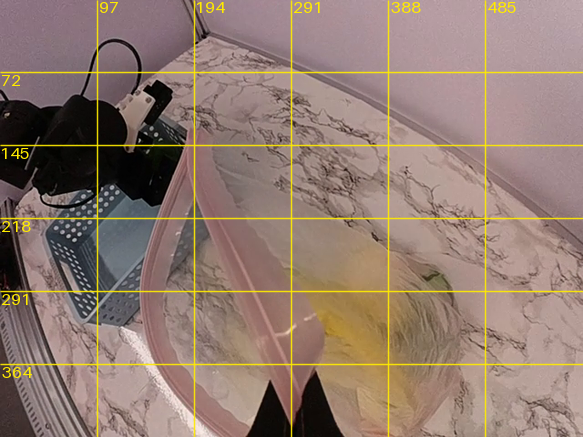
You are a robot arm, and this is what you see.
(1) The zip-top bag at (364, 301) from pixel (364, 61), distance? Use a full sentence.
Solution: A string stretched from the zip-top bag at (364, 301) to pixel (364, 61) would measure 0.386 m.
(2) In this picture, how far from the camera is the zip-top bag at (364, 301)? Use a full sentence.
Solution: The zip-top bag at (364, 301) sits 0.345 m from the camera.
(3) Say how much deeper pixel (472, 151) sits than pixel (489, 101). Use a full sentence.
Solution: With pixel (489, 101) set to zero depth, pixel (472, 151) sits at 0.081 m.
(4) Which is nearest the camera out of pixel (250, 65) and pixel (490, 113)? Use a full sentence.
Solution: Out of pixel (250, 65) and pixel (490, 113), closest to the camera is pixel (490, 113).
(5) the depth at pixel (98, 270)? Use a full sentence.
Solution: From the lens, pixel (98, 270) is about 0.456 m away.
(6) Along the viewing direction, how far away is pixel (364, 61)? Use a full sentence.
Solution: The distance from the camera to pixel (364, 61) is 0.476 m.
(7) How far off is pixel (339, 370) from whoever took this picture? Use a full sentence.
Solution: The range from the camera to pixel (339, 370) is 0.315 m.
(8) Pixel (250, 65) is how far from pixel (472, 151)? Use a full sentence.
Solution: Pixel (472, 151) and pixel (250, 65) are 0.480 m apart.
